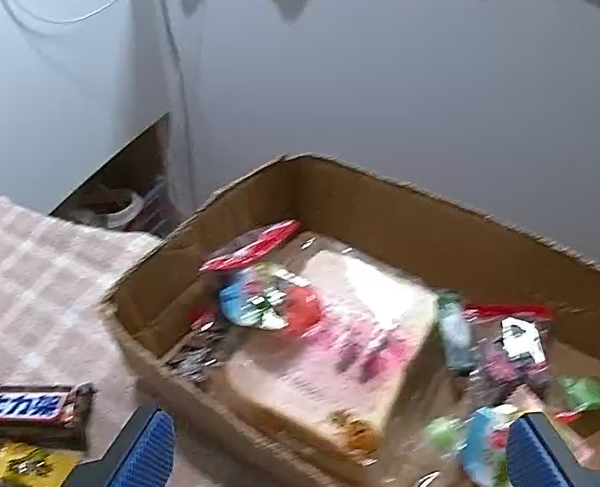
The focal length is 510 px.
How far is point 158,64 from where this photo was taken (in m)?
0.76

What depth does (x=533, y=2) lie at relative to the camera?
498 mm

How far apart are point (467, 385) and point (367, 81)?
1.605ft

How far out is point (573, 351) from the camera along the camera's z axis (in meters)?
0.26

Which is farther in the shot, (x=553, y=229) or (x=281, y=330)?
(x=553, y=229)

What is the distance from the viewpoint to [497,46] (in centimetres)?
54.9

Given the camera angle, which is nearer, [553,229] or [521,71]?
[521,71]

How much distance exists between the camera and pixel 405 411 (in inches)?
9.31

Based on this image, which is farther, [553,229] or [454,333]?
[553,229]

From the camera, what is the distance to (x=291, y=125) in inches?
29.31

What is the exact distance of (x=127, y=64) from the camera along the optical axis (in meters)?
0.70

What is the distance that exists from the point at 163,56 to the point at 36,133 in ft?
0.86

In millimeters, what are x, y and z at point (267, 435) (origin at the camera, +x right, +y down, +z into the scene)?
(-16, 87, 222)

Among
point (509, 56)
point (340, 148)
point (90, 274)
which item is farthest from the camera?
point (340, 148)

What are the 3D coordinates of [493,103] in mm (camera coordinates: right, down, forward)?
(238, -179, 595)

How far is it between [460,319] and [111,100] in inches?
24.11

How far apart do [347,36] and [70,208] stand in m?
0.53

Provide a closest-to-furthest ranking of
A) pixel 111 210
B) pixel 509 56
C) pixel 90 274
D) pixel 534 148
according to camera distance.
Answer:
pixel 90 274
pixel 509 56
pixel 534 148
pixel 111 210

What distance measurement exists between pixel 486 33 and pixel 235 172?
46.1 centimetres

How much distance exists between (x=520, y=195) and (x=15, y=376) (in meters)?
0.63

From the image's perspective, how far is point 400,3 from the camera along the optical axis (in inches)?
22.43

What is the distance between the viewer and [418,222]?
300mm

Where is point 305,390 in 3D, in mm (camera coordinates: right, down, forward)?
(2, 65, 223)
